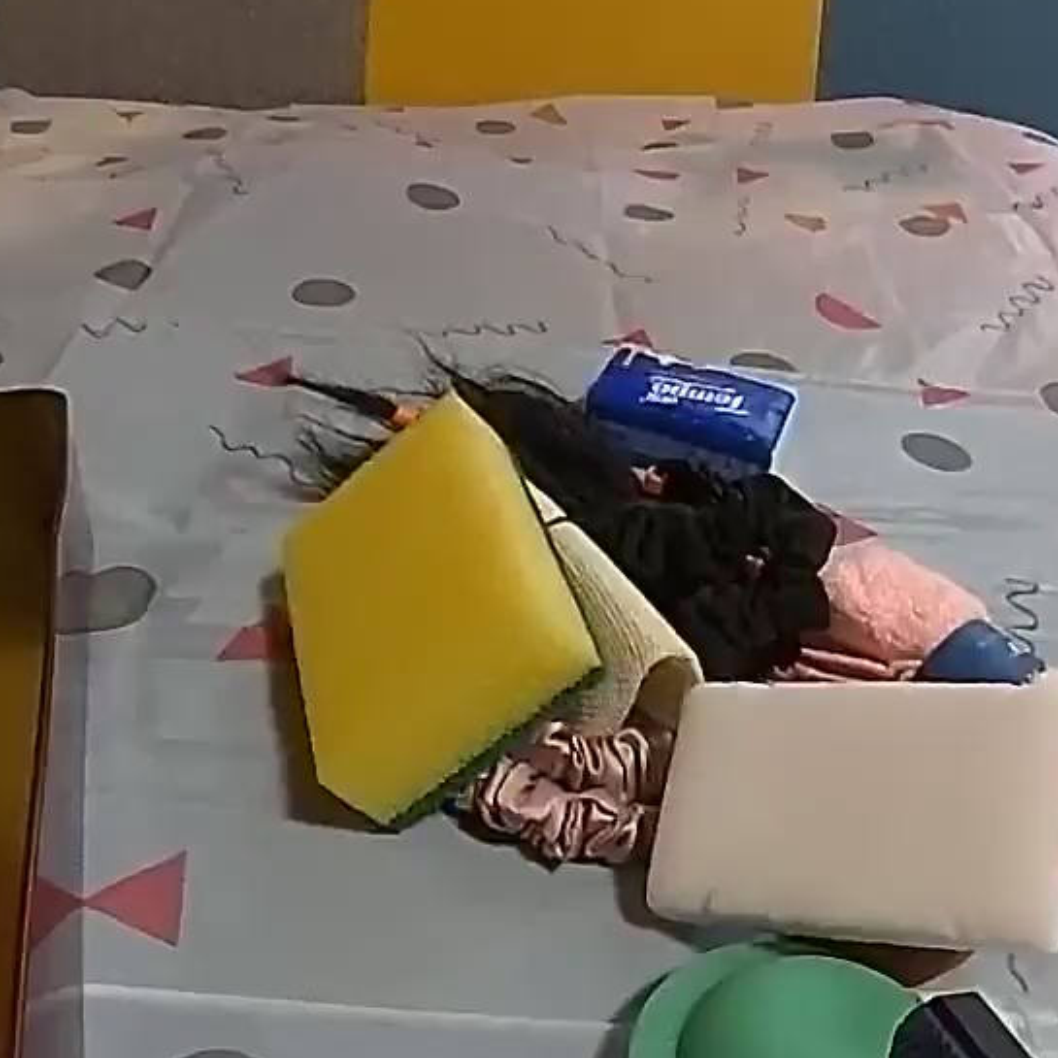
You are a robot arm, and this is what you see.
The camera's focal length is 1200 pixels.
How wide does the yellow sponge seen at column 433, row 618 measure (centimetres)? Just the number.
7.4
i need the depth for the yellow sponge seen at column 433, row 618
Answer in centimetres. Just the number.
28.0
